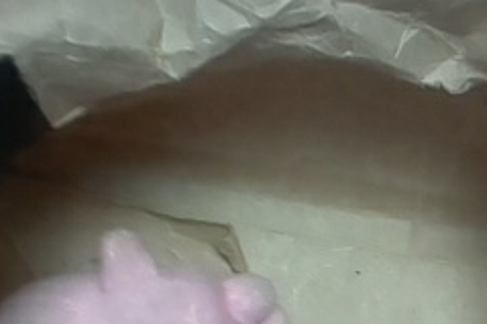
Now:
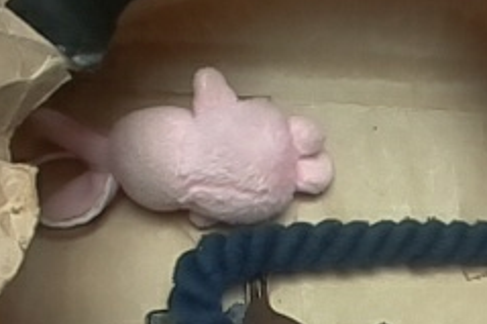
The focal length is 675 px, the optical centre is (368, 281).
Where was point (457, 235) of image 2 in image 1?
out of view
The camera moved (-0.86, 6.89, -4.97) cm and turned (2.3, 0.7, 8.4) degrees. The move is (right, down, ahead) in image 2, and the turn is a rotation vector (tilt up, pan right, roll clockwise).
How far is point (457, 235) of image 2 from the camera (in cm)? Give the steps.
Match in image 1: out of view, so can't triangulate
Depth by eye ≈ 25.7 cm
